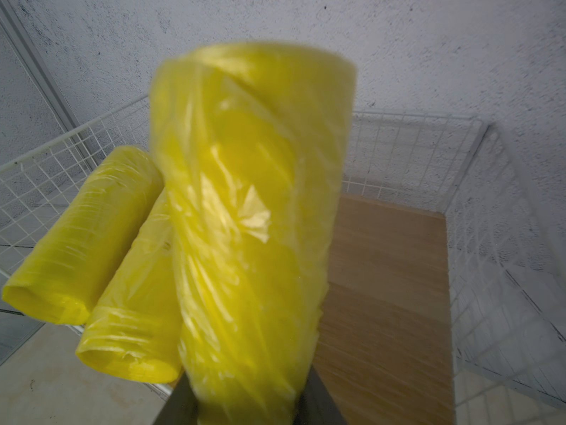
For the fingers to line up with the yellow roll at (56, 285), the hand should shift 11.3cm left.
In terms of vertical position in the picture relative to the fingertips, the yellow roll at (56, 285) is further up.
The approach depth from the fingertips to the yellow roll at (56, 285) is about 4.4cm.
